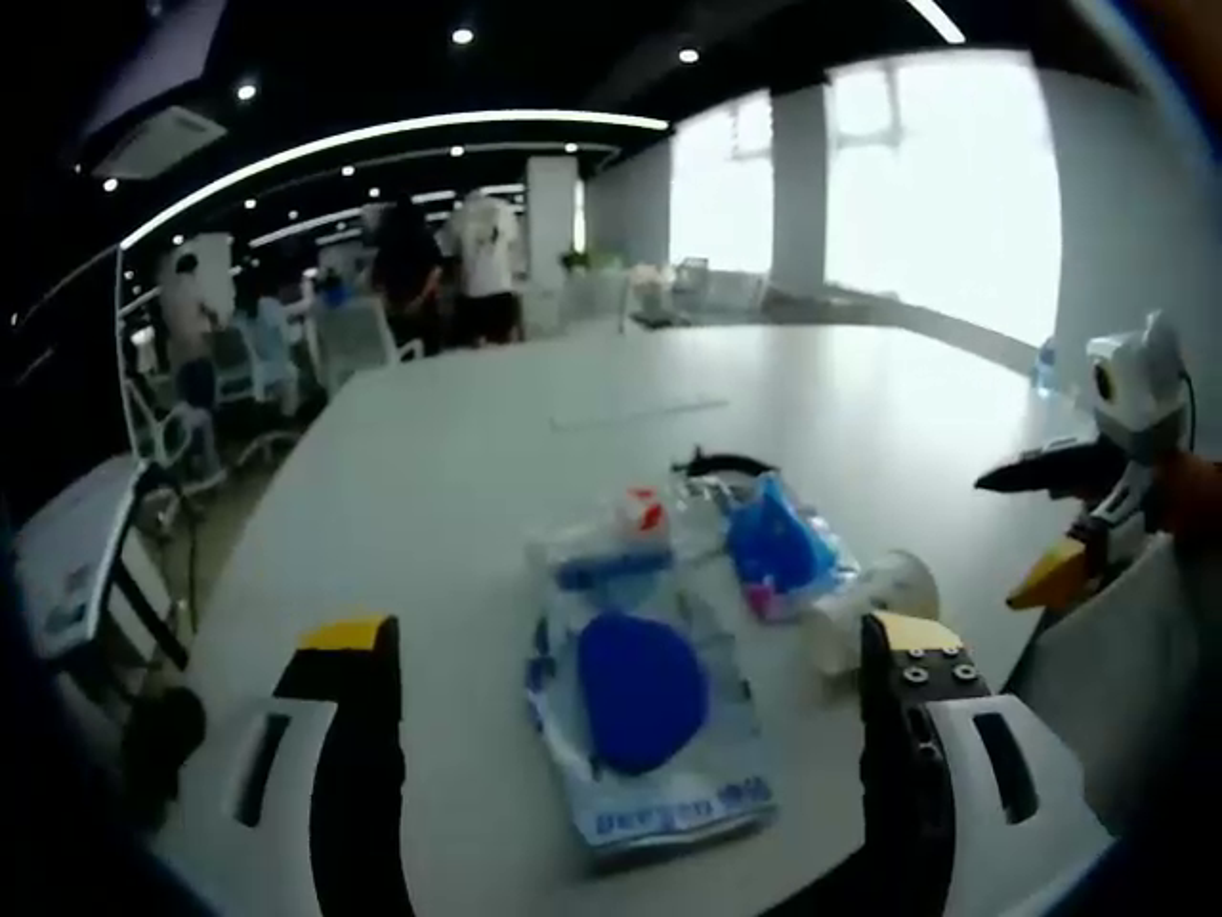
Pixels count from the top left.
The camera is 23.1 centimetres above the work surface.
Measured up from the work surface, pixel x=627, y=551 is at 3.2 centimetres.
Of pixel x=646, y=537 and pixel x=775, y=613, pixel x=646, y=537 is higher.
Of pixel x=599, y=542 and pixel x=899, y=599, pixel x=899, y=599 is higher.
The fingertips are 12.9 centimetres off the work surface.
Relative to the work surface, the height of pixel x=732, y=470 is 0.0 centimetres.
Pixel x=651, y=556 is 2.8 centimetres above the work surface.
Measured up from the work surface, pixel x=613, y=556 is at 3.1 centimetres.
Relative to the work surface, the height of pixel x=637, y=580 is 2.0 centimetres.
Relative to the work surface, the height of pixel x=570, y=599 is 1.6 centimetres.
